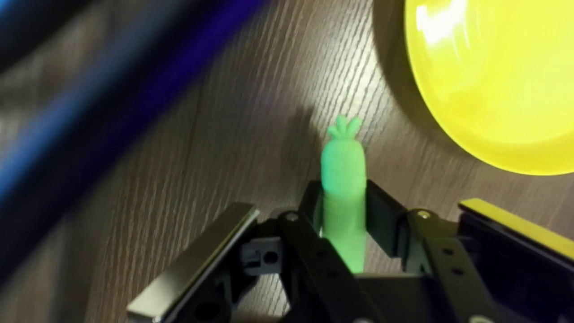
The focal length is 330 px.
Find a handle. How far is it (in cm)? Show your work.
Pixel: (343, 161)
Edges: (322, 193), (365, 193)
Apparent size = 365 - 322 = 43 px
Real size: about 2.0 cm
Distance from the camera = focal length * real size / apparent size = 330 * 2.0 / 43 = 15.3 cm
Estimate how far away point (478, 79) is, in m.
0.190
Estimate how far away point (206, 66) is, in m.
0.171
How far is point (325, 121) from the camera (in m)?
0.187
